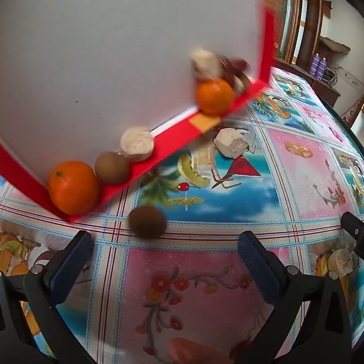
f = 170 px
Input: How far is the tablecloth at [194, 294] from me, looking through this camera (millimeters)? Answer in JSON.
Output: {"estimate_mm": 91}
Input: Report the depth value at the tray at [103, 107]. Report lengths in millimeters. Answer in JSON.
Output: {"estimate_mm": 95}
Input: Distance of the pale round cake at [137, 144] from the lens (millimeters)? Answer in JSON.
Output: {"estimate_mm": 113}
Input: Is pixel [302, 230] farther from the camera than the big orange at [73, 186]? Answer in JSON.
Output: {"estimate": true}
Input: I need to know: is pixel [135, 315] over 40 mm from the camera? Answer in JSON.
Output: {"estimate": true}
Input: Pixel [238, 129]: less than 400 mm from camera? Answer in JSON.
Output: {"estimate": true}
